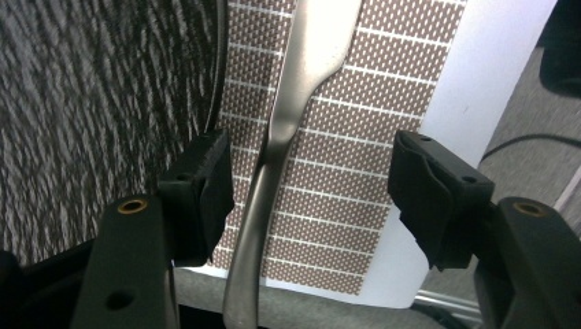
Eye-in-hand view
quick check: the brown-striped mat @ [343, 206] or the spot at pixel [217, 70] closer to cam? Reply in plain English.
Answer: In this photo, of the brown-striped mat @ [343, 206] and the spot at pixel [217, 70], the one closer to the camera is the spot at pixel [217, 70].
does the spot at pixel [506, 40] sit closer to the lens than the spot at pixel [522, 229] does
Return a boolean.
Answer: false
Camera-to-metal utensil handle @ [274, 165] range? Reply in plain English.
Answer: The picture puts the metal utensil handle @ [274, 165] at a depth of 120 millimeters.
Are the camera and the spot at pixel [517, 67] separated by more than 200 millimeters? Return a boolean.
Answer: false
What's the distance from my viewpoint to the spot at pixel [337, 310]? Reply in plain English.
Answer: Along the camera's viewing axis, the spot at pixel [337, 310] is 155 millimeters out.
